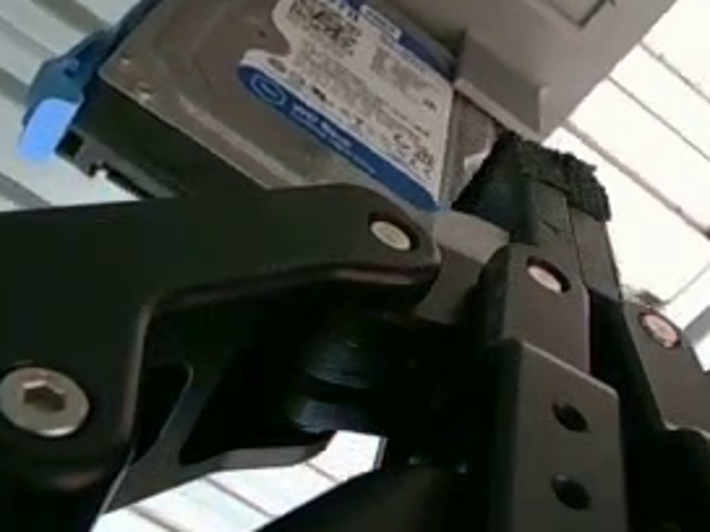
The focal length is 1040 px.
The camera sees the surface at (447, 486) at a depth of 0.092 m.
Measured from the camera, the surface at (405, 176) is 0.261 m away.
From the viewpoint of this photo, the surface at (217, 509) is 0.497 m away.
